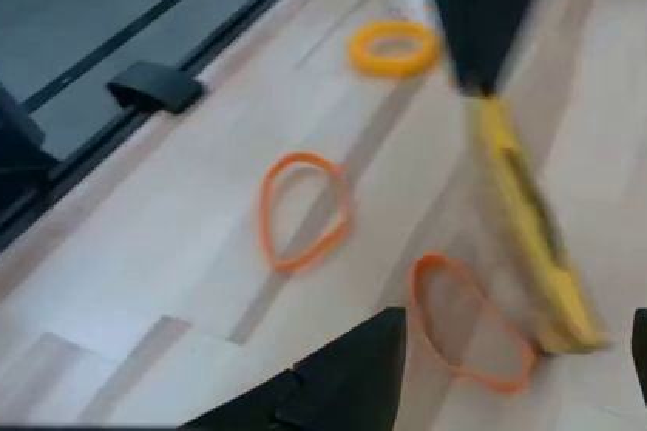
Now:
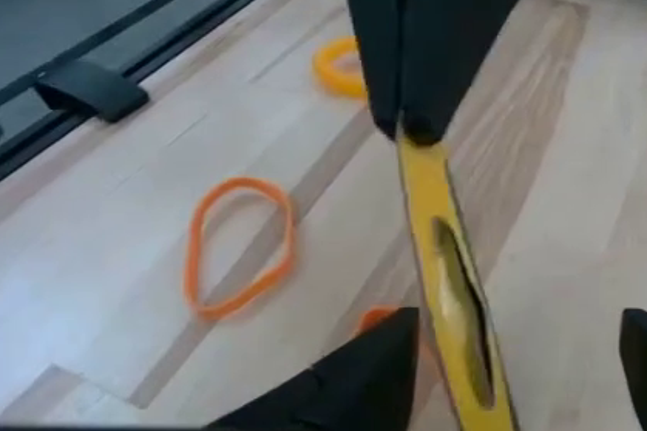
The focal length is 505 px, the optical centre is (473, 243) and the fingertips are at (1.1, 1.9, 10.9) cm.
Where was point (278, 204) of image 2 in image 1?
[331, 175]
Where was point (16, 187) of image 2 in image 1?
[106, 175]
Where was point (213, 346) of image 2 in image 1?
[292, 294]
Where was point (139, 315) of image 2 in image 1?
[227, 271]
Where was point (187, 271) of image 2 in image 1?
[261, 233]
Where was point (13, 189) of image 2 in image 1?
[103, 177]
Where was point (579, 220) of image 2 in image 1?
[597, 174]
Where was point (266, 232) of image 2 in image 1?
[322, 199]
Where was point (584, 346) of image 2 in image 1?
[606, 280]
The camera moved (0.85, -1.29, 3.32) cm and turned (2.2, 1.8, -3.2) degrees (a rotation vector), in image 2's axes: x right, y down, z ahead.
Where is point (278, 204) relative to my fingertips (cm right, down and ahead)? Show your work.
Match in image 1: (331, 175)
Lens distortion: small
Corrected for the turn = (331, 175) rotated by (-2.2, -1.8, 3.2) degrees = (318, 186)
Parallax in x = 318 − 278 = 40 px
Pixels from centre = 318 − 473 = -155 px
Depth = (focal length × move right − pixels from centre × move ahead) / parallax = (505 × 0.85 − (-155) × 3.32) / 40 = (429.25 − (-514.6)) / 40 = 943.85 / 40 = 23.6 cm
Right of the camera = (x − centre x) × depth / focal length = (278 − 473) × 23.6 / 505 = -9.1 cm
Down from the camera = (y − centre y) × depth / focal length = (204 − 243) × 23.6 / 505 = -1.8 cm
Offset = (right, down, depth) − fingertips = (-9.1, -1.8, 23.6) − (1.1, 1.9, 10.9) = (-10.2, -3.7, 12.7) cm
Would closing now pinch that exact spot? no
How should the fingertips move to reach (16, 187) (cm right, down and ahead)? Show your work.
Match in image 1: (106, 175)
Lens distortion: small
Corrected for the turn = (106, 175) rotated by (-2.2, -1.8, 3.2) degrees = (87, 172)
Parallax in x = 87 − 16 = 71 px
Pixels from centre = 87 − 473 = -386 px
Depth = (focal length × move right − pixels from centre × move ahead) / parallax = (505 × 0.85 − (-386) × 3.32) / 71 = (429.25 − (-1281.52)) / 71 = 1710.77 / 71 = 24.1 cm
Right of the camera ≈ -22.1 cm
Down from the camera ≈ -2.7 cm
Offset = (right, down, depth) − fingertips = (-22.1, -2.7, 24.1) − (1.1, 1.9, 10.9) = (-23.2, -4.6, 13.2) cm
Would closing now pinch that exact spot? no
